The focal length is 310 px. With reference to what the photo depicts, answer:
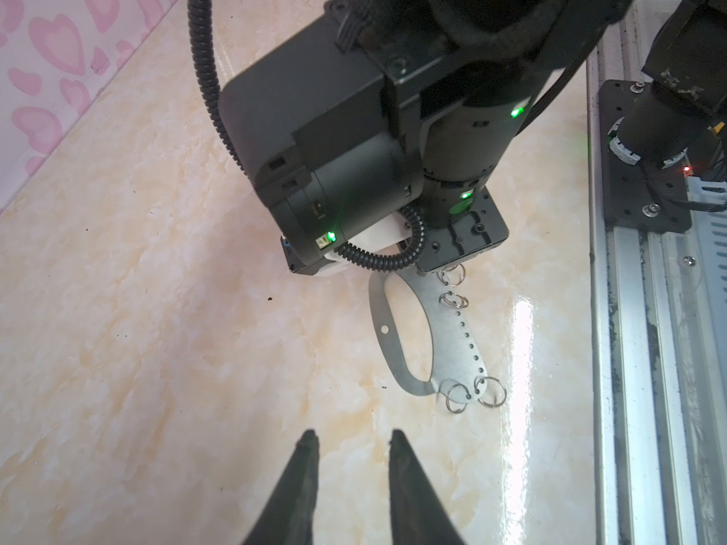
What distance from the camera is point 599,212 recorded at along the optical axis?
33.0 centimetres

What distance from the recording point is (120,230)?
360mm

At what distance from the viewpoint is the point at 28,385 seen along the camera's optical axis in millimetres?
291

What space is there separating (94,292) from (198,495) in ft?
0.780

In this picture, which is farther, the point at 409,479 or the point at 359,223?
the point at 359,223

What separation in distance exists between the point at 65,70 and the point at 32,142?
0.118 metres

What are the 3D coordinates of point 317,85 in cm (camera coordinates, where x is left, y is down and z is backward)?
(1.4, -5.3, -9.1)

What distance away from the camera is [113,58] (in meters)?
0.509

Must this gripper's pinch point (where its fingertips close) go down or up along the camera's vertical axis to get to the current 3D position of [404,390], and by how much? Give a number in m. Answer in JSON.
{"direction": "down", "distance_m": 0.047}

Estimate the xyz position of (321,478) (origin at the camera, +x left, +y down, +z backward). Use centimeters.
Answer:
(3.5, 15.7, -24.7)

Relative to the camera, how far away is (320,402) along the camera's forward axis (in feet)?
0.888

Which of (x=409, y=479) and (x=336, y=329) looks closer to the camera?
(x=409, y=479)

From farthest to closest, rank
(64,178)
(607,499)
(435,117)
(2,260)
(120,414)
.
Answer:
(64,178) → (2,260) → (120,414) → (607,499) → (435,117)

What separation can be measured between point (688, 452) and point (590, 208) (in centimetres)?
21.4

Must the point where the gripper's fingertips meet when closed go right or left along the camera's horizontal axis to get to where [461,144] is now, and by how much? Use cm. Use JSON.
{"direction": "right", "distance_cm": 4.7}

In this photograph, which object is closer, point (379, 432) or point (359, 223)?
point (359, 223)

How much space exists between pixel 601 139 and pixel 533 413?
0.302 meters

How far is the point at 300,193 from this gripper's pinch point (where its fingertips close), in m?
0.079

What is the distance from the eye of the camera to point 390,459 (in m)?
0.084

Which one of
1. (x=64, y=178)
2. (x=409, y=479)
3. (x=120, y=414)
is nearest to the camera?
(x=409, y=479)

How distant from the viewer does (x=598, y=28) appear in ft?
0.297

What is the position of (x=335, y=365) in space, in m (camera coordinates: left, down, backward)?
(0.027, 0.081, -0.283)

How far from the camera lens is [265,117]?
0.295 feet

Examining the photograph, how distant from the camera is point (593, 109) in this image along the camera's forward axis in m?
0.389

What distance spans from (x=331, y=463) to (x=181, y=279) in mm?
235

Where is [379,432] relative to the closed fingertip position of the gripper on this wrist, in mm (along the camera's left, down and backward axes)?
(-18, 75, -165)

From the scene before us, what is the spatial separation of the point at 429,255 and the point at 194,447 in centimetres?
25.2
